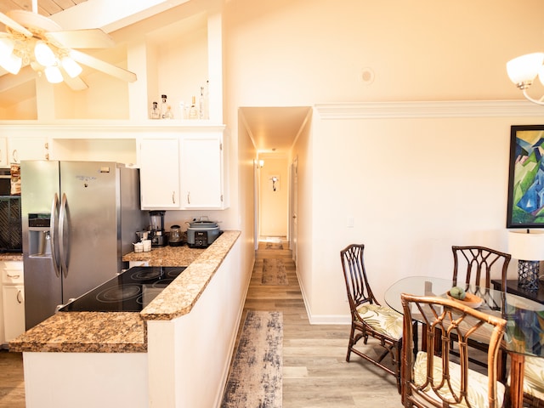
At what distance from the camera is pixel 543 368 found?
58.8 inches

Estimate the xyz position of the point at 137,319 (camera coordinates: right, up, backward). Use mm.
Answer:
(-708, -606, -1274)

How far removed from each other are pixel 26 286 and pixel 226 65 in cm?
294

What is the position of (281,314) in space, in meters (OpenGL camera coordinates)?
(0.13, -1.42, -3.13)

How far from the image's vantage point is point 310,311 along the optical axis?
9.82ft

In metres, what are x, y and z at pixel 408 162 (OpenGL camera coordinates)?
(1.57, 0.47, -2.79)

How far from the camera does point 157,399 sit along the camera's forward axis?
3.25ft

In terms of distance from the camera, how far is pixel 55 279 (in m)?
2.17

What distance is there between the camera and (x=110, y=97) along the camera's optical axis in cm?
289

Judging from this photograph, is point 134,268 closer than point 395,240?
Yes

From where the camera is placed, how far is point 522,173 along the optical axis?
108 inches

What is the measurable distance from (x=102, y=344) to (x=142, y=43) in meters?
2.88

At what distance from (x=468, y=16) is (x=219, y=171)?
3.25 meters

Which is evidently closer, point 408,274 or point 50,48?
point 50,48

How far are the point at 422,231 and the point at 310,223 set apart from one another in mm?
1290

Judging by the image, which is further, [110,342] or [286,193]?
[286,193]

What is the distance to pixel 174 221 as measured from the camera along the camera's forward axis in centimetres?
293

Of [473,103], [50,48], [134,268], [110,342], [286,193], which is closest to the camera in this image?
[110,342]

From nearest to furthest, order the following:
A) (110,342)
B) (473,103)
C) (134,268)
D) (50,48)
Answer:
1. (110,342)
2. (50,48)
3. (134,268)
4. (473,103)

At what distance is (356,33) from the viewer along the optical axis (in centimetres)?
274

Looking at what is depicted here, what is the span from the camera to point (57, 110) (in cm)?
262

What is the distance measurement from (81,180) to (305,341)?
2.68m

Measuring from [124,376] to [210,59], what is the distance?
2.74 meters
